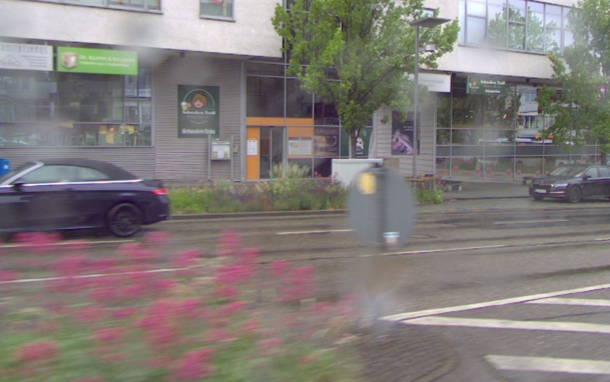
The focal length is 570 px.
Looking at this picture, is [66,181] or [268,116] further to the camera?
[268,116]

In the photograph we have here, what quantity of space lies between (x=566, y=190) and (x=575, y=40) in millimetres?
12400

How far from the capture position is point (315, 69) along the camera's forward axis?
884 inches

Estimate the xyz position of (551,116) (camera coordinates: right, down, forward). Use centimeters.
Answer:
(1372, -404, 3237)

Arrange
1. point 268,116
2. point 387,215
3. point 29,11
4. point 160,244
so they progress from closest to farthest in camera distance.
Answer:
point 387,215 < point 160,244 < point 29,11 < point 268,116

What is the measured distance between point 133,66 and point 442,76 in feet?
54.5

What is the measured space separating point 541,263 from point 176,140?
63.7 ft

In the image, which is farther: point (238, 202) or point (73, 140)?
point (73, 140)

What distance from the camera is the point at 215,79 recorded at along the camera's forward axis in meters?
25.9

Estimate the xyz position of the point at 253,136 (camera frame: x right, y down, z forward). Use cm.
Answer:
(-249, -251, 2715)

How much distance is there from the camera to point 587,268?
792 cm

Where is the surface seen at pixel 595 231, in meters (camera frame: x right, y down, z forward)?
(6.09, 0.81, 12.39)

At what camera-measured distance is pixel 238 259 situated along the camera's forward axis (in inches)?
1050

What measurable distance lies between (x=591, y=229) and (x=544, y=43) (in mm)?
22557

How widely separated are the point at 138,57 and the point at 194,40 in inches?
104

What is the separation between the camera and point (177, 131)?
25104 millimetres

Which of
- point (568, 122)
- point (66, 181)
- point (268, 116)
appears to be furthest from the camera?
point (568, 122)

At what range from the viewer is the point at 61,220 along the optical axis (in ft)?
32.8

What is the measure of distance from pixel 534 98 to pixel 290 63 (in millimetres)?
15795

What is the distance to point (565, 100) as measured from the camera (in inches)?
1268

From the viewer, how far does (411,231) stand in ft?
13.0

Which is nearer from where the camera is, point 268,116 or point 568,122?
point 268,116

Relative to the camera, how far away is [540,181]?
2293 cm
